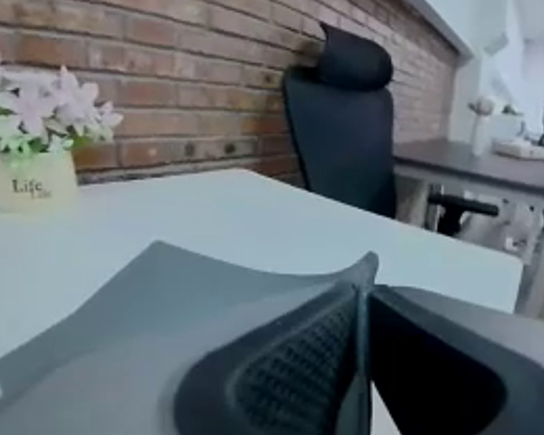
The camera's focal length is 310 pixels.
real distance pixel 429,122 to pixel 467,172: 1.005 m.
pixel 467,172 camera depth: 0.945 m.
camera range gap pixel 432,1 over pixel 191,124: 0.369 m.
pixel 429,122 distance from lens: 1.777 m.
